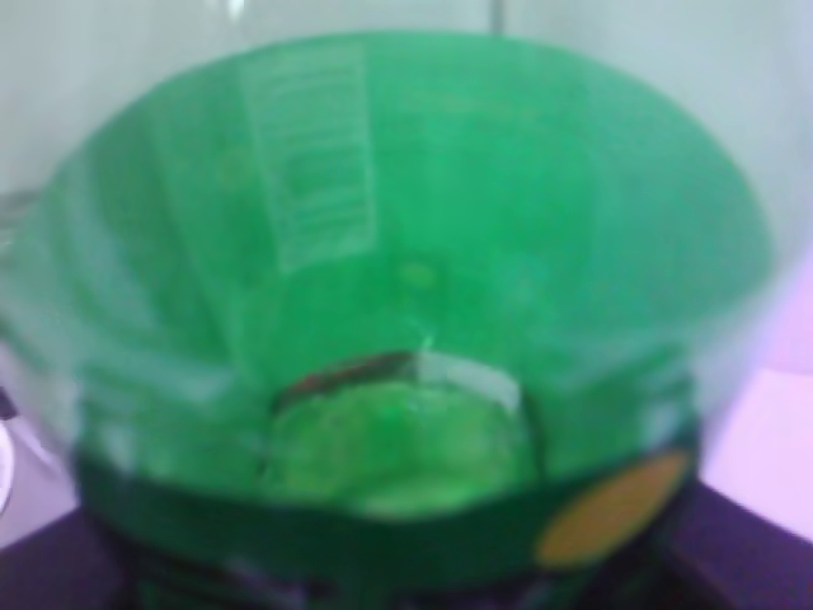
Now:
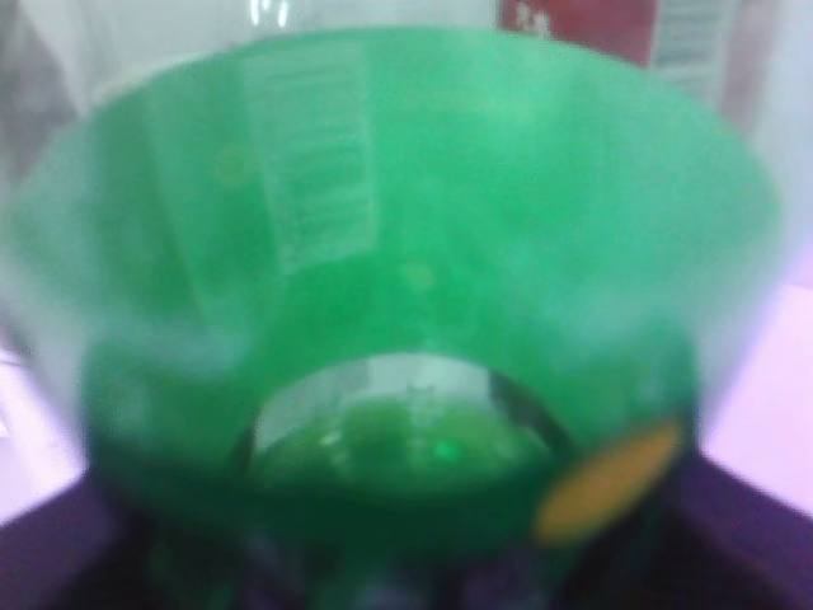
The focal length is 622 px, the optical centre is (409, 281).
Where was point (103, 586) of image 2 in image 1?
on the gripper
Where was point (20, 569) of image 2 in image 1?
on the gripper
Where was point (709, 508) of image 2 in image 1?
on the gripper
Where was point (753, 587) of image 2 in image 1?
on the gripper
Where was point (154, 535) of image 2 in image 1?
on the gripper
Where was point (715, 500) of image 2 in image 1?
on the gripper
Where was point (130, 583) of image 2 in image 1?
on the gripper
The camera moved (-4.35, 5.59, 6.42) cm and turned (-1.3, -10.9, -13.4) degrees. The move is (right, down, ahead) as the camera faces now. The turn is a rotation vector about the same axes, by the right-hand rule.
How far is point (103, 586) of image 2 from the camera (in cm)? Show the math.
In image 1: it moves with the camera, so can't triangulate
Estimated depth ~ 5.8 cm
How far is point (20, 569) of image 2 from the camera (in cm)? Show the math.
In image 1: it moves with the camera, so can't triangulate
Estimated depth ~ 6.1 cm
